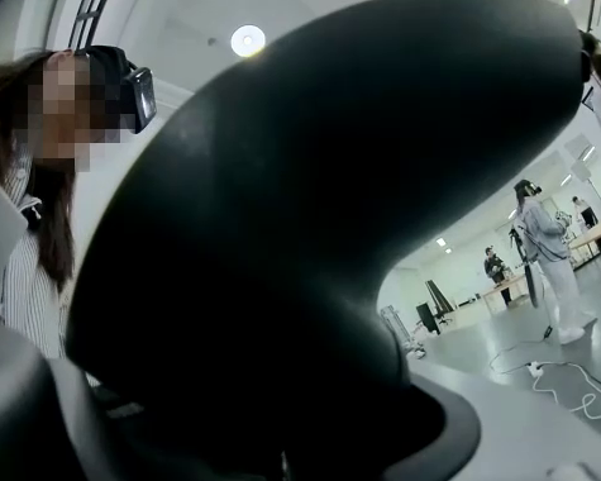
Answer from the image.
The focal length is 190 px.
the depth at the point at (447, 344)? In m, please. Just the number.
2.49
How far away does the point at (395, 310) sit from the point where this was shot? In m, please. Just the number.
3.80
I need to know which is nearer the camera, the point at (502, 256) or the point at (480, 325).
point at (480, 325)
